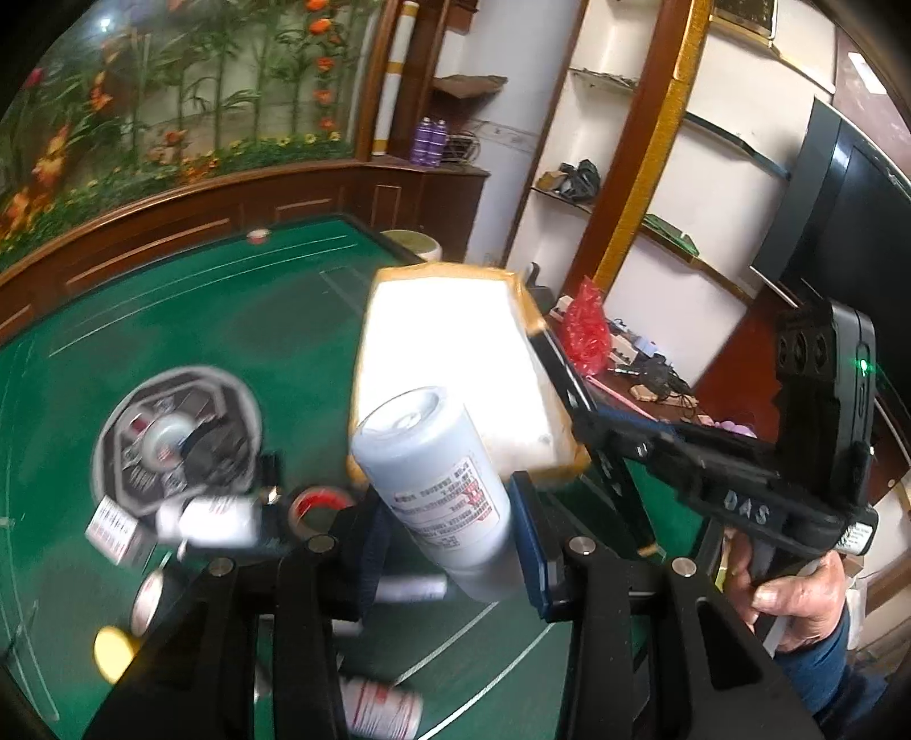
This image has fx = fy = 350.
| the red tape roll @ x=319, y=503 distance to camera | 23 cm |
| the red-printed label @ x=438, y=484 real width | 2 cm |
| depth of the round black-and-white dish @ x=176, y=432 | 25 cm |
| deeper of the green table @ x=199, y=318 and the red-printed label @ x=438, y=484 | The green table |
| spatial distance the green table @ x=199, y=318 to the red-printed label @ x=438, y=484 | 44 cm |
